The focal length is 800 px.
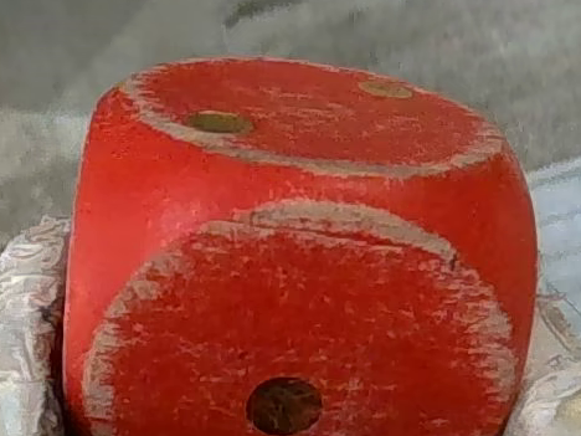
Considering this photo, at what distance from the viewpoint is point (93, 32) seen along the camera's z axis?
0.827m

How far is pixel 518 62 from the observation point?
0.803 meters

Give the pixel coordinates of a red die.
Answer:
(296, 303)

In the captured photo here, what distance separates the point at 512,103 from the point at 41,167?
45.1 centimetres

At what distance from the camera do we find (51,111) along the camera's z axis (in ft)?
2.594

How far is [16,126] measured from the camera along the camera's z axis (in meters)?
0.784

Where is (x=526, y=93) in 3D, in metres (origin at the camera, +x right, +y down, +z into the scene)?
(0.216, -0.113, 0.788)

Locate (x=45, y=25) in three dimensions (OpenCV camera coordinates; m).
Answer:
(-0.260, -0.202, 0.833)

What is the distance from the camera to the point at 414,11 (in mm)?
829

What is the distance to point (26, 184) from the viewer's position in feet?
2.485

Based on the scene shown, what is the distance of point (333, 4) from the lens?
834 mm

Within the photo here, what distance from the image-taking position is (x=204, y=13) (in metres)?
0.834
